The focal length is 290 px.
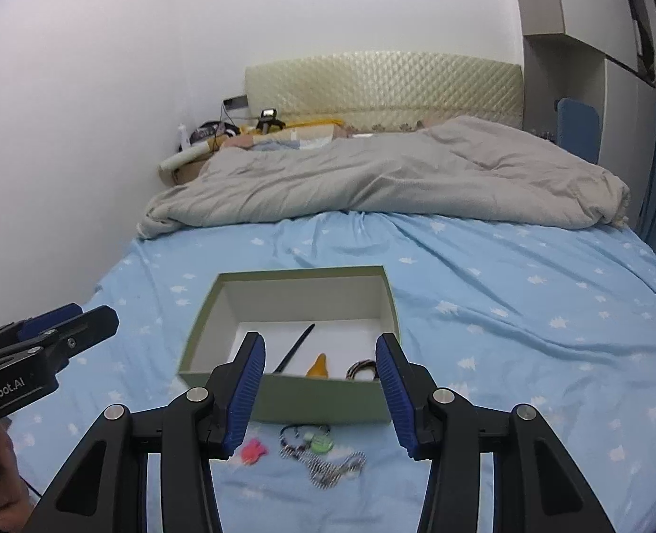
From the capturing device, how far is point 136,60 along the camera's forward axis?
3.211 ft

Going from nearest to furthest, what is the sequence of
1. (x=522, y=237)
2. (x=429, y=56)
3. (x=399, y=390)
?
(x=399, y=390)
(x=522, y=237)
(x=429, y=56)

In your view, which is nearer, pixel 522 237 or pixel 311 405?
pixel 311 405

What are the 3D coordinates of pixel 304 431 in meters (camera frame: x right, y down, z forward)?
(-0.028, 0.202, 0.316)

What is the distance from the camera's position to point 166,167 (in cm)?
136.2

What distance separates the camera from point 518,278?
0.480 meters

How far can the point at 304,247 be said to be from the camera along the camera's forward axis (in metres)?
0.615

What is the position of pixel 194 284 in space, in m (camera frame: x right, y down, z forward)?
(-0.281, 0.038, 0.568)

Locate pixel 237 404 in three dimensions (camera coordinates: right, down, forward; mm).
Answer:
(-26, 40, 73)

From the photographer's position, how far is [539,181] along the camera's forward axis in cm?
68.8

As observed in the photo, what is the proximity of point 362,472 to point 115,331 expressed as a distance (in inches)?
11.13

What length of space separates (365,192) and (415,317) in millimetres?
377

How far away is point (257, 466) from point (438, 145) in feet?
3.844

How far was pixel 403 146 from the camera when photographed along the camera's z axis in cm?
101.7

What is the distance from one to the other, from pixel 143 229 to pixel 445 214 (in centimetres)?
84.2

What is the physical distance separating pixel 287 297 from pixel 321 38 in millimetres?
1665

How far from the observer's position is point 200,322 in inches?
13.38

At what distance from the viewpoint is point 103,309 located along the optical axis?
126mm

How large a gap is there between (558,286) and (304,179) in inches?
26.34

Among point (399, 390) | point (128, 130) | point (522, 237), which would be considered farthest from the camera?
point (128, 130)

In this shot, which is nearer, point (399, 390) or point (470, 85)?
point (399, 390)

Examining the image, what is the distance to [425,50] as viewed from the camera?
1.298 m

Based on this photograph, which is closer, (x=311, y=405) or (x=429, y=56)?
(x=311, y=405)
